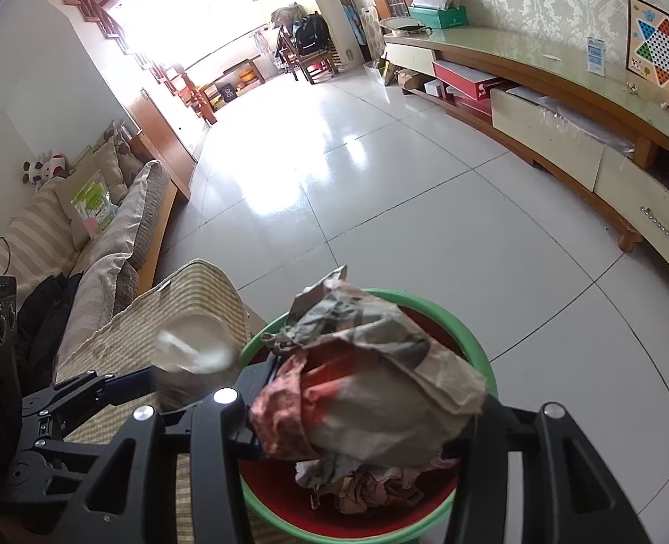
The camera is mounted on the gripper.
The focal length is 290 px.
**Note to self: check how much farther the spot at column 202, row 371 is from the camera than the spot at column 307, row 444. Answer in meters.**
0.063

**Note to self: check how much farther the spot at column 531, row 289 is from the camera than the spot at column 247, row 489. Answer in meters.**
0.418

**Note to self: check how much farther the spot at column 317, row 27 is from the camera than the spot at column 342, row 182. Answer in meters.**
0.786

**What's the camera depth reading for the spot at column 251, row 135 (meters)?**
1.999

